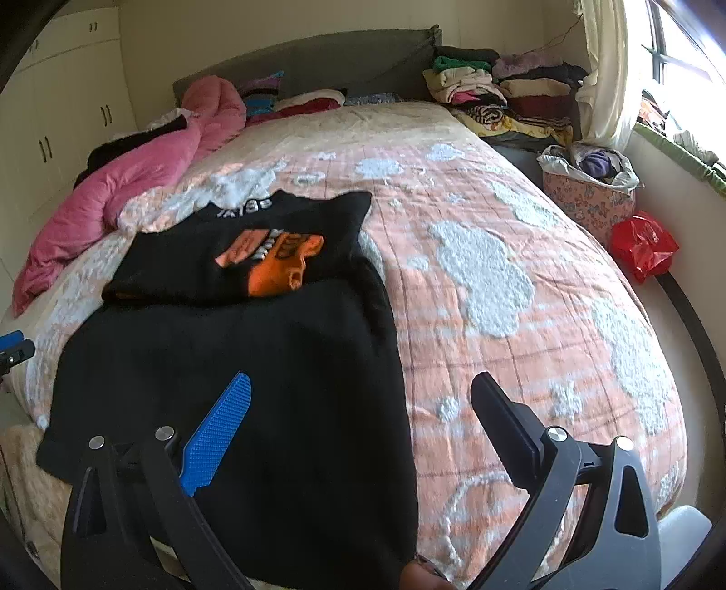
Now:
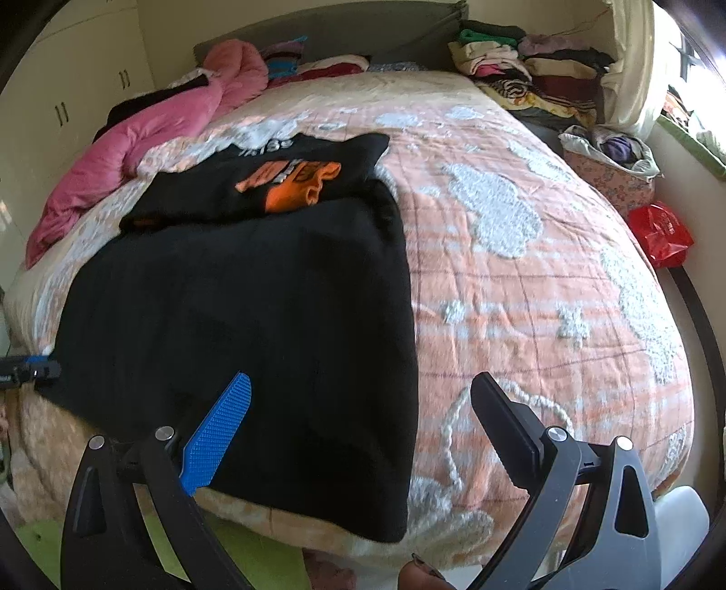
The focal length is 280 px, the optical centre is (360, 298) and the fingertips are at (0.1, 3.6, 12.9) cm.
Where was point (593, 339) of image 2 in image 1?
[585, 411]
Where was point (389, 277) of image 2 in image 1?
[383, 381]
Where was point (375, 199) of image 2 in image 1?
[362, 283]
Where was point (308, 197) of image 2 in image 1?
[291, 281]
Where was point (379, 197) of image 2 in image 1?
[366, 281]
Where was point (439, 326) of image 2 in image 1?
[434, 426]
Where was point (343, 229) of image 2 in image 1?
[332, 322]
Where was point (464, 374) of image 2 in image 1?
[460, 470]
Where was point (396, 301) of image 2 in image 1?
[392, 411]
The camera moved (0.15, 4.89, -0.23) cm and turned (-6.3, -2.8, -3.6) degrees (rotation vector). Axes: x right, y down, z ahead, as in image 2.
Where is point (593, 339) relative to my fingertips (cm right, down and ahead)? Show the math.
Match in image 1: (585, 411)
Lens distortion: too large to triangulate
Estimated depth ≈ 14.7 cm
Right of the camera ≈ 16.8 cm
Down from the camera ≈ 3.0 cm
Offset = (right, down, depth) - fingertips = (16.8, 3.0, 14.7) - (0.1, 3.6, 12.9) = (16.7, -0.6, 1.8) cm
Between the fingers? no
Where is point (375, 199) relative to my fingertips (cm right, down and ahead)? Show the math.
Match in image 1: (362, 283)
Lens distortion: too large to triangulate
Estimated depth ≈ 23.5 cm
Right of the camera ≈ 1.3 cm
Down from the camera ≈ -8.7 cm
Offset = (right, down, depth) - fingertips = (1.3, -8.7, 23.5) - (0.1, 3.6, 12.9) = (1.2, -12.3, 10.6) cm
Between the fingers? no
